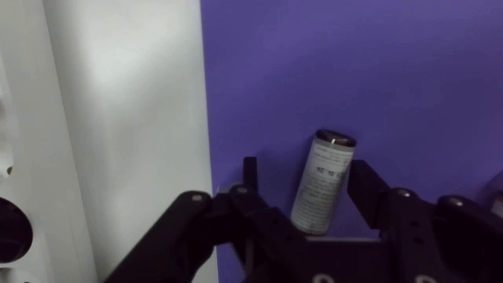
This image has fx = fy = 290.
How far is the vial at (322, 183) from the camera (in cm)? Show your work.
True size ≈ 2.6 cm
Endpoints: (301, 177), (341, 189)
Size in the image = √((341 − 301)² + (189 − 177)²) = 42 px
Distance from the camera = focal length × true size ÷ size in the image = 290 × 2.6 ÷ 42 = 18.0 cm
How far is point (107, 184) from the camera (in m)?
0.188
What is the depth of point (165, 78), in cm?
17.3
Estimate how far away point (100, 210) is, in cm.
19.3
